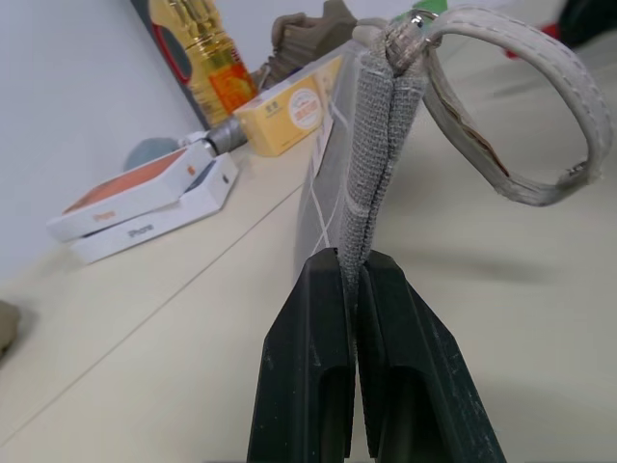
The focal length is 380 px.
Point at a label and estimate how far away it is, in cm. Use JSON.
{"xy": [305, 106], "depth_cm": 44.2}
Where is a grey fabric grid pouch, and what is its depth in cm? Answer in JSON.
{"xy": [387, 76], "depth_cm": 6.8}
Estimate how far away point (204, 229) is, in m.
0.35
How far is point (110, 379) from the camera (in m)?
0.22
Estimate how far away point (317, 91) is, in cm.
44.8
